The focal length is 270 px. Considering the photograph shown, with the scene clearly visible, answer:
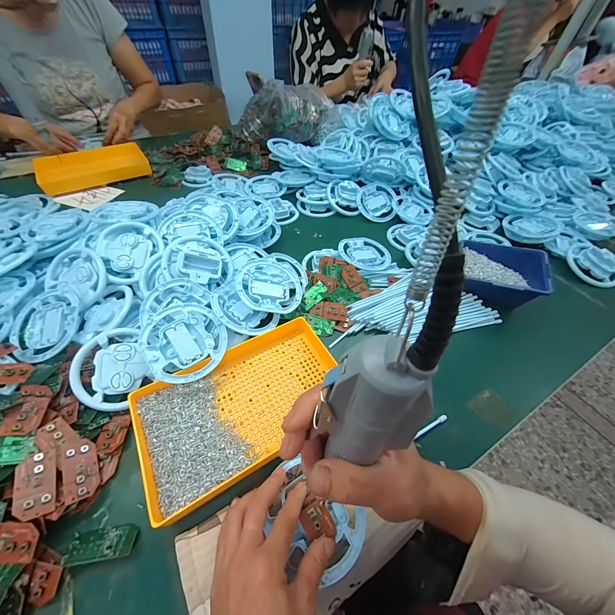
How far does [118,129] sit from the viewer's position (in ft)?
2.611

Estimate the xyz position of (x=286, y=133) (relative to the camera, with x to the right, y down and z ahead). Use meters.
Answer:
(-0.061, -0.504, 0.775)

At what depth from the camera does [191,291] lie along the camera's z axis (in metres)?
0.393

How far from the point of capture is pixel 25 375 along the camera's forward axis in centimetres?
32.5

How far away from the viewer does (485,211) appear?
0.637 meters

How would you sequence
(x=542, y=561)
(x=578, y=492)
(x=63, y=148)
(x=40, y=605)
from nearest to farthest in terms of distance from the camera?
1. (x=542, y=561)
2. (x=40, y=605)
3. (x=63, y=148)
4. (x=578, y=492)

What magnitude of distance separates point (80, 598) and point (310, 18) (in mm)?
1578

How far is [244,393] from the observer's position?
0.357m

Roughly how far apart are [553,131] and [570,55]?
42.4cm

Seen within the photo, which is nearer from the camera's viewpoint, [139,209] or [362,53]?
[139,209]

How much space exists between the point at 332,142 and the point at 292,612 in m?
0.856

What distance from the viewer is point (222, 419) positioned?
1.091 ft

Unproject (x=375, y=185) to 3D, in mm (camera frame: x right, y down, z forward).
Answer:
(166, -301, 659)

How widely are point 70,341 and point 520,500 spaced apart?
0.540 metres

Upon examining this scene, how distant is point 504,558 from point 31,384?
19.75 inches

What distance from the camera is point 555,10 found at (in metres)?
1.184

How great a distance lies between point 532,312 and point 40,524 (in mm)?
790

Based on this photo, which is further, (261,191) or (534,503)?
(261,191)

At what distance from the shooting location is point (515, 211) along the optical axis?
0.610 metres

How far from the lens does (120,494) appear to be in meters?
0.293

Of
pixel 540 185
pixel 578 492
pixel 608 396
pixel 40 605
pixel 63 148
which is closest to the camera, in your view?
pixel 40 605

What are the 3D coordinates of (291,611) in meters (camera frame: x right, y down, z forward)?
(-0.011, 0.223, 0.196)

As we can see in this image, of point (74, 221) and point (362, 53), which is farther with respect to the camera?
point (362, 53)
